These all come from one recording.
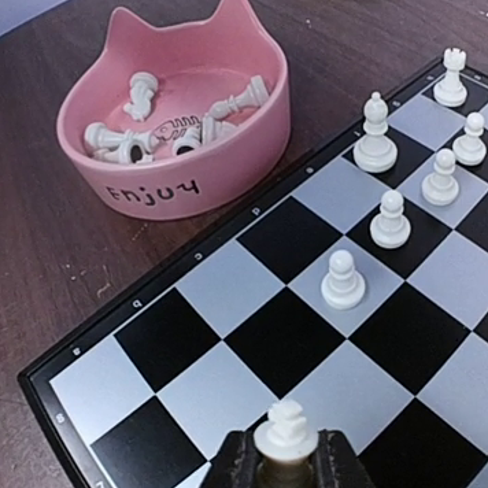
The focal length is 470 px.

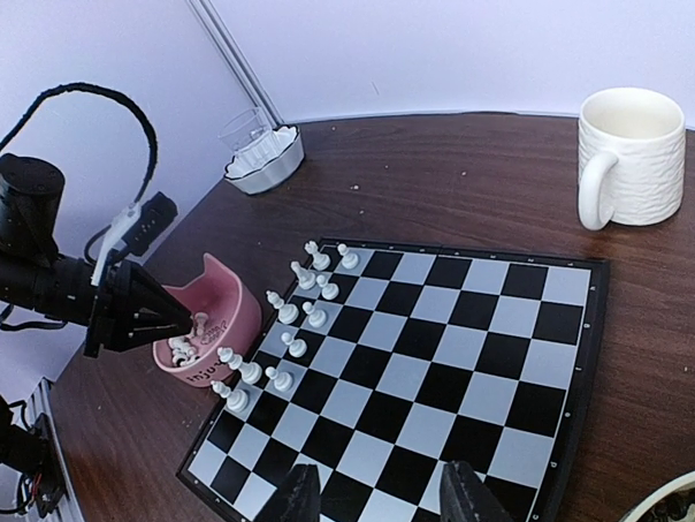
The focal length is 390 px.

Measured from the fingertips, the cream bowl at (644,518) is 16.7 cm away.
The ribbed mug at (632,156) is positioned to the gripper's right.
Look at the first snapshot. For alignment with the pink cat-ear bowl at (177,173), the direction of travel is left.
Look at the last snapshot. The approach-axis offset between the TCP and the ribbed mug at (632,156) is 18.9 cm.
